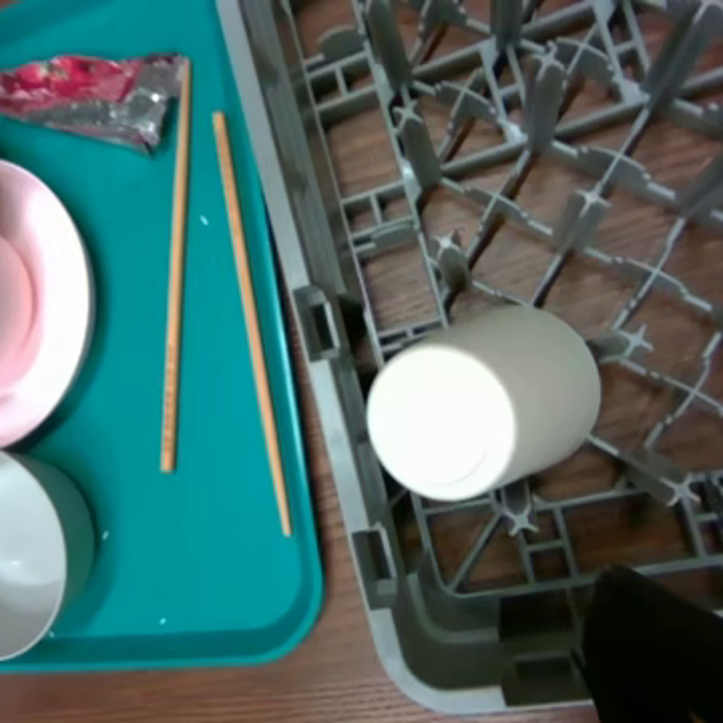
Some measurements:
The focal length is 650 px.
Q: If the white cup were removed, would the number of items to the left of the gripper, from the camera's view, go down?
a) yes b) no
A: b
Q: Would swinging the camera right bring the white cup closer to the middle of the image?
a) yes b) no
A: a
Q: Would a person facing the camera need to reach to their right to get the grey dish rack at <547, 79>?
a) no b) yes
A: a
